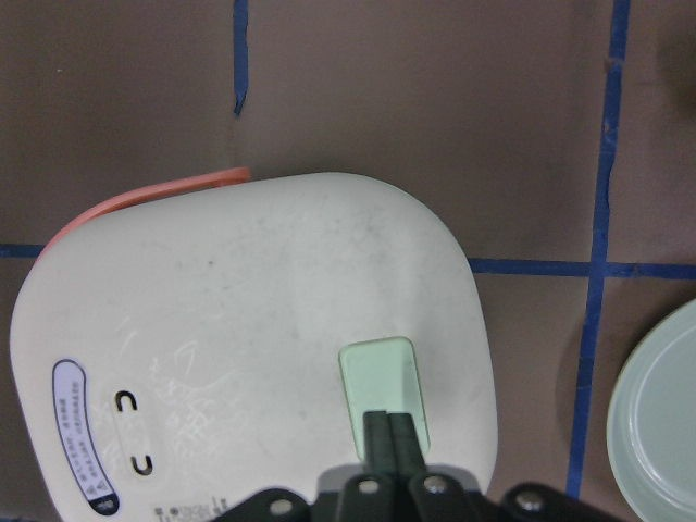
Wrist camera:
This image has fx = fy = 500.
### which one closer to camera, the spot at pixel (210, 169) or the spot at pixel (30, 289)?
The spot at pixel (30, 289).

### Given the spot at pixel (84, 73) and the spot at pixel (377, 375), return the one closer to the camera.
The spot at pixel (377, 375).

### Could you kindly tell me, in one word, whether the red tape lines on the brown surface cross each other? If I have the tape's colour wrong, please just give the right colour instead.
Blue

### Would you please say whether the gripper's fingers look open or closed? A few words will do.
Closed, or nearly so

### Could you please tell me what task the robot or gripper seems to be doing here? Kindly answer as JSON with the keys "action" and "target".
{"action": "reaching toward or pressing", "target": "pale green rounded panel on the white plastic object"}

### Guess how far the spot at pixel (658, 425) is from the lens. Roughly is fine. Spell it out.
Thirty-four centimetres.

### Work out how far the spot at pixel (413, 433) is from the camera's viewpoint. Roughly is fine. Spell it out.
Fourteen centimetres.

